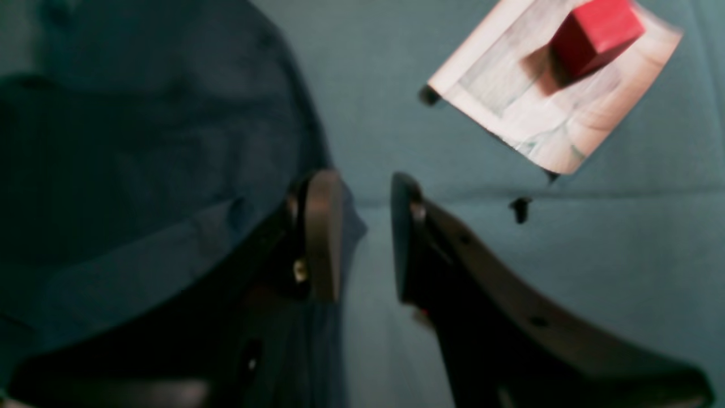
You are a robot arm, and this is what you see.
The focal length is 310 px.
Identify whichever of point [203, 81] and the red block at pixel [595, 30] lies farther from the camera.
point [203, 81]
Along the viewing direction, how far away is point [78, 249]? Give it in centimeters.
about 21.1cm
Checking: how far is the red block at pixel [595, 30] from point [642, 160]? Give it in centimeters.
about 8.3cm
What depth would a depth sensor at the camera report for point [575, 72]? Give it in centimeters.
about 18.7cm
